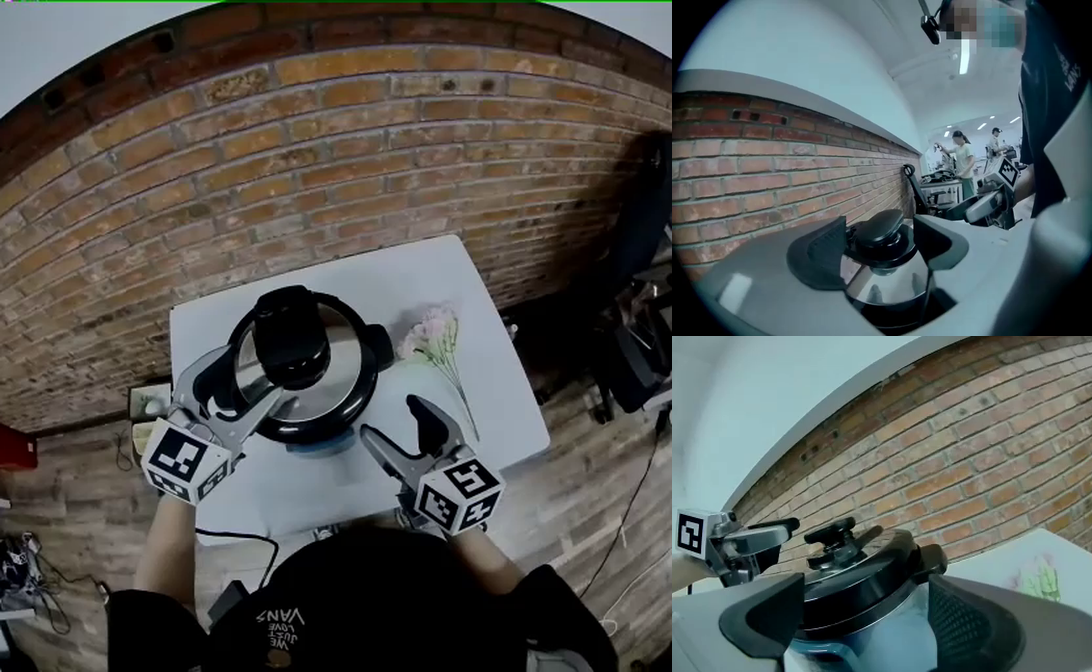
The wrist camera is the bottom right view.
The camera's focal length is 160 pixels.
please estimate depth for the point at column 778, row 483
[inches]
In this image, the depth of the point at column 778, row 483 is roughly 28.4 in.
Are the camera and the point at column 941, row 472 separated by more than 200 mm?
yes
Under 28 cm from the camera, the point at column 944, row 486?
no
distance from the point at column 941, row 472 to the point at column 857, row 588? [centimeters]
Measured point to point, the point at column 941, row 472 and the point at column 857, row 588 are 45.1 cm apart.
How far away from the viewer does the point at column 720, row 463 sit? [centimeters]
The point at column 720, row 463 appears at a camera distance of 72.5 cm.
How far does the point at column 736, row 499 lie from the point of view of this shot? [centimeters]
The range from the camera to the point at column 736, row 499 is 78.0 cm.
